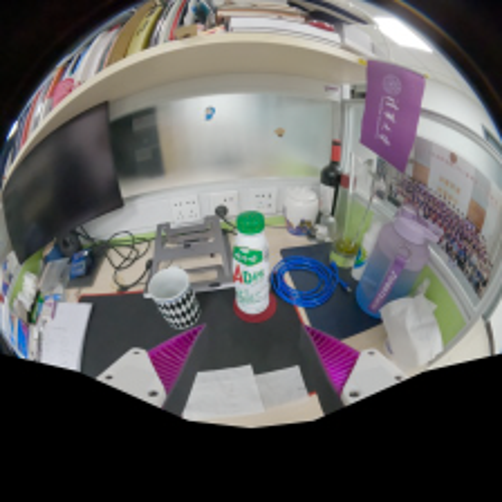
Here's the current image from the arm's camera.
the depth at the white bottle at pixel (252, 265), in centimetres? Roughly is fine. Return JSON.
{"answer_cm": 29}
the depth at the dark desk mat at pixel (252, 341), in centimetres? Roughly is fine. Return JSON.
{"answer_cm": 32}
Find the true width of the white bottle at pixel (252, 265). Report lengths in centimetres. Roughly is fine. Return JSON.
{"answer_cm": 5}
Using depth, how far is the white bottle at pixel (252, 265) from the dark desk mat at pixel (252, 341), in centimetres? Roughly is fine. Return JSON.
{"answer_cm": 14}
